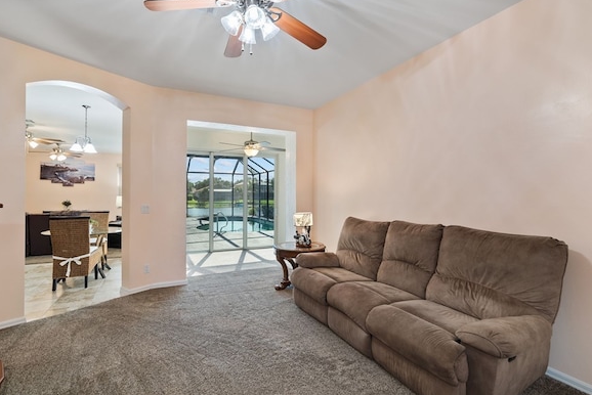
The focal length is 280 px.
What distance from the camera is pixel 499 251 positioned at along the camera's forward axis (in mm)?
2180

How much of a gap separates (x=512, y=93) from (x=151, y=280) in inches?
181

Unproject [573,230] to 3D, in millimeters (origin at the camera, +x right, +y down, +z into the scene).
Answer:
(1959, 236, 2058)

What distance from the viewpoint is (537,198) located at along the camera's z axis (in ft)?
7.33

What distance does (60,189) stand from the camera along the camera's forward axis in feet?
26.1

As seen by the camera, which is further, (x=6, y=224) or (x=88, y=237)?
(x=88, y=237)

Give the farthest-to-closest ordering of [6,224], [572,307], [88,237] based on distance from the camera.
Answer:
[88,237] → [6,224] → [572,307]

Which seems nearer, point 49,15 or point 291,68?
point 49,15

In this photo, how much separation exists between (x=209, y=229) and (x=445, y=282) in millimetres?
5356

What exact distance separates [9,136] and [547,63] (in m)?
4.84

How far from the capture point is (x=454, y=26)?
2631 millimetres

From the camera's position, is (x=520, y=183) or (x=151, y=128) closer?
(x=520, y=183)

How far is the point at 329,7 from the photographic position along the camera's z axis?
229cm

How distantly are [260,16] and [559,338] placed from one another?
10.0 feet

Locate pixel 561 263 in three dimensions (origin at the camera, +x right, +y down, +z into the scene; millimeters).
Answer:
(1765, 439, 1931)

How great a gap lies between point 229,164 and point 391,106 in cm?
440

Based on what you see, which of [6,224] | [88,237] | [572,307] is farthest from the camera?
[88,237]

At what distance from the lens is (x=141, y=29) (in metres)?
2.54

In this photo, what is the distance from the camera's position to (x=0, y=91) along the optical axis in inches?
106

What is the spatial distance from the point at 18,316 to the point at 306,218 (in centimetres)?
338

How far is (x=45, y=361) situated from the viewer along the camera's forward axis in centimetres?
220

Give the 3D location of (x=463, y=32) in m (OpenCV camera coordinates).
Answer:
(1.58, -1.57, 2.72)

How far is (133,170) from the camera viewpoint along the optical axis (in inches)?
147
